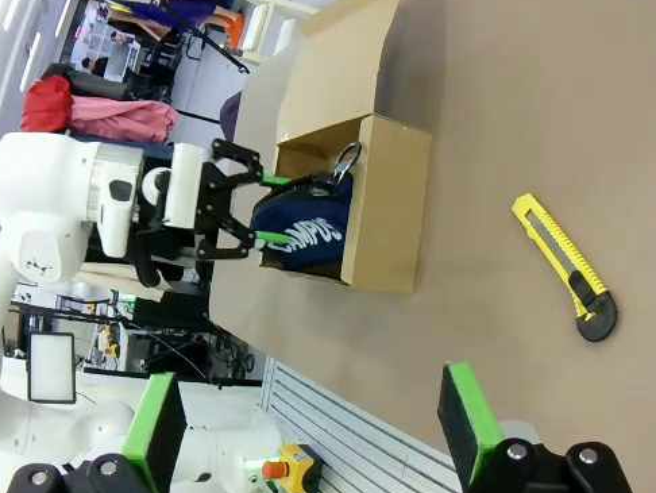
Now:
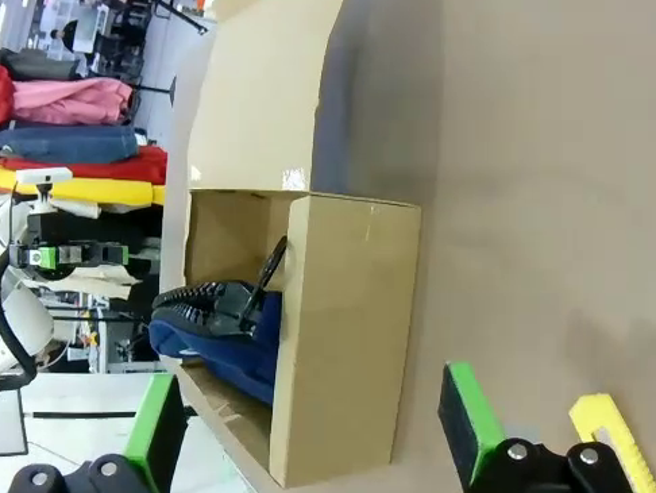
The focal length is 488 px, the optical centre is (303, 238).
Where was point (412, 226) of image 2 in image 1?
[426, 145]
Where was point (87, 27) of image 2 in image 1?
[117, 62]
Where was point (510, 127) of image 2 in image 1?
[479, 85]
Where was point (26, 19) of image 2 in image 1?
[56, 50]
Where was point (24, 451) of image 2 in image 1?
[72, 400]
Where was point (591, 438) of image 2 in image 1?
[526, 220]
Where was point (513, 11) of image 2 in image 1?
[482, 28]
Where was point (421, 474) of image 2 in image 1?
[435, 292]
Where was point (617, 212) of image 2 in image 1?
[528, 112]
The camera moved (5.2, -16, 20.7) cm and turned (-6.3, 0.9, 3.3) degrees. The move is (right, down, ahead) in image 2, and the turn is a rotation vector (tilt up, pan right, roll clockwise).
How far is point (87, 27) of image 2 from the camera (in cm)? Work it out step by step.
In image 1: (117, 62)
Lens distortion: too large to triangulate
Depth by eye ≈ 570.8 cm
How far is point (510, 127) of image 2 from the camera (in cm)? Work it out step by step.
In image 1: (479, 85)
Lens distortion: too large to triangulate
Depth by eye ≈ 24.4 cm
